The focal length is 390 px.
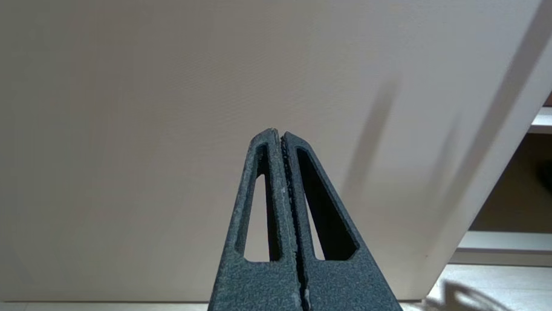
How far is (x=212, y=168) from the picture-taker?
0.596m

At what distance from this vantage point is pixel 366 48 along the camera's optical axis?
0.493 metres

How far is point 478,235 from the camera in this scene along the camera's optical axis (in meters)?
1.000

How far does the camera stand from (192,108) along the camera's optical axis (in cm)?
52.5

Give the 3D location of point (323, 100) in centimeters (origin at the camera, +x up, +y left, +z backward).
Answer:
(7.4, -6.2, -53.7)

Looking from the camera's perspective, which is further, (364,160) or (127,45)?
(364,160)

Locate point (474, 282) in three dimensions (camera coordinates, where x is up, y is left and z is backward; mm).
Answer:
(-301, -469, -969)

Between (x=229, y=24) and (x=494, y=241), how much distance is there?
87.1cm

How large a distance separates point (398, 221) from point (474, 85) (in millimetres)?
277

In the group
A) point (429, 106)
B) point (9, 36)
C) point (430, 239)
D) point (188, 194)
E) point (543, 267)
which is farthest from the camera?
point (543, 267)

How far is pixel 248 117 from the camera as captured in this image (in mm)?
543

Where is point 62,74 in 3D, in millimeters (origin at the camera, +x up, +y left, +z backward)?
(102, 269, -476)

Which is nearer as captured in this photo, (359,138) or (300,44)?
(300,44)

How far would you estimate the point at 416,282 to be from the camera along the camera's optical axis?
2.816 ft

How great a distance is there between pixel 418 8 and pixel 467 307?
0.732 meters

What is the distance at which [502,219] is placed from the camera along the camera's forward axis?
104.6cm

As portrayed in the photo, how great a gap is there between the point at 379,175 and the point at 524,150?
837 millimetres

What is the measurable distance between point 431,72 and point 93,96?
442 millimetres

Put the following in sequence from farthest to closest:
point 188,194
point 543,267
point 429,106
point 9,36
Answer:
point 543,267
point 188,194
point 429,106
point 9,36

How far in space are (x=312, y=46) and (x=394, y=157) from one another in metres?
0.231

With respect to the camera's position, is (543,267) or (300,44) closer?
(300,44)

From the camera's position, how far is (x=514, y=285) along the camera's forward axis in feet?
3.195

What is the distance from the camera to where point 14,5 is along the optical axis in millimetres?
419
